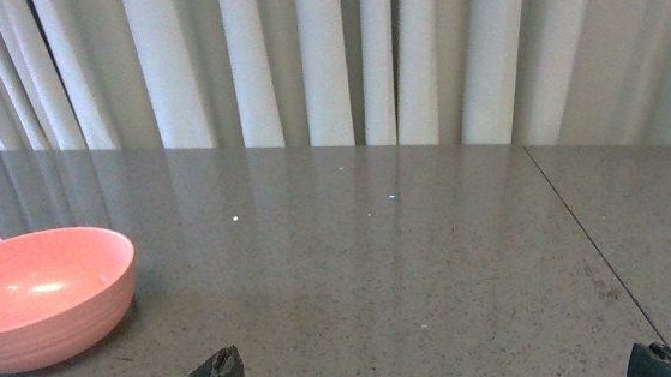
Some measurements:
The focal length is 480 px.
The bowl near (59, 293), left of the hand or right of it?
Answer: I'm going with left.
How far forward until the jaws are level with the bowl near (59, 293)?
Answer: 235 mm from the fingertips.
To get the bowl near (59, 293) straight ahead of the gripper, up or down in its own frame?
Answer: The gripper should go down.
